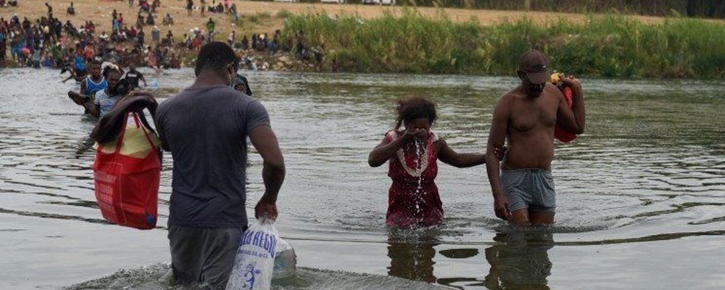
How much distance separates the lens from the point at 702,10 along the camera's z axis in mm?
71875

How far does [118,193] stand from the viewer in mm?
6422

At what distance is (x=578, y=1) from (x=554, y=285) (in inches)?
2442

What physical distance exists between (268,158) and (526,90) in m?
3.34

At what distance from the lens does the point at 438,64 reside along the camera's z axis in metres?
50.3

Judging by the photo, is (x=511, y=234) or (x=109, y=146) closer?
(x=109, y=146)

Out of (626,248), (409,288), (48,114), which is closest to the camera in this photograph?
(409,288)

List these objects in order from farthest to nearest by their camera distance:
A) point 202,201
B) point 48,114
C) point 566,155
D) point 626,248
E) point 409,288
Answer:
point 48,114
point 566,155
point 626,248
point 409,288
point 202,201

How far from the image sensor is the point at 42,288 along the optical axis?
304 inches

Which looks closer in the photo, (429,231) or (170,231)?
(170,231)

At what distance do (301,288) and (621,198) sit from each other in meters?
5.61

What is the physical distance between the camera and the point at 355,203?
39.9 ft

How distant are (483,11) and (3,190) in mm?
59145

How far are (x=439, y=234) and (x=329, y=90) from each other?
25.8 meters

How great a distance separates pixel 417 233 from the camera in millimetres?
9547

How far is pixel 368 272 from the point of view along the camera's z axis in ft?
27.1

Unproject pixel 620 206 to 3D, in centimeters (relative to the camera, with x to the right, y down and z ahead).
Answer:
(247, 59, 1179)

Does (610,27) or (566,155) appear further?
(610,27)

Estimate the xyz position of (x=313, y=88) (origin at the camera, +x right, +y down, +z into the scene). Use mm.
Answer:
(-1443, -1657, 36406)

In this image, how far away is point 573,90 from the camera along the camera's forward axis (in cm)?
918

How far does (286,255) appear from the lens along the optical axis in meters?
7.67

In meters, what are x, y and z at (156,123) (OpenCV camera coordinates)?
(-1.07, -0.11, 6.43)

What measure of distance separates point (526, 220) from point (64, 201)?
15.1 ft
